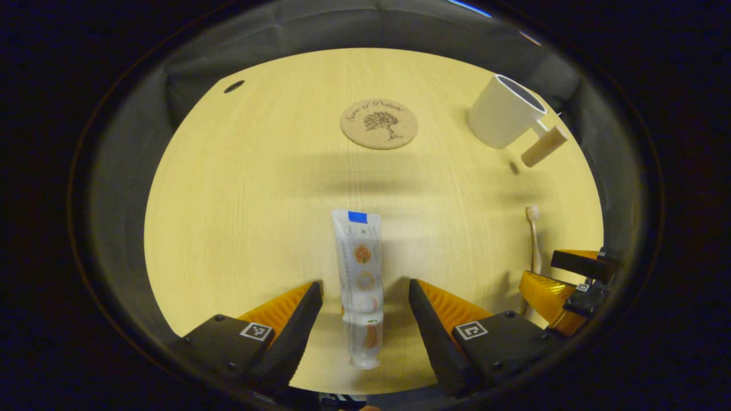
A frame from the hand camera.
the cork coaster @ [379, 123] z distance from camera - 214mm.
line length the cork coaster @ [379, 123] to the tabletop @ [240, 200] - 206mm.
range the surface at [250, 226] to the surface at [425, 270] - 191mm.
depth to the tabletop @ [240, 200] - 180mm.
the surface at [250, 226] distance to camera - 172mm.
the surface at [281, 116] distance from viewpoint - 220mm.
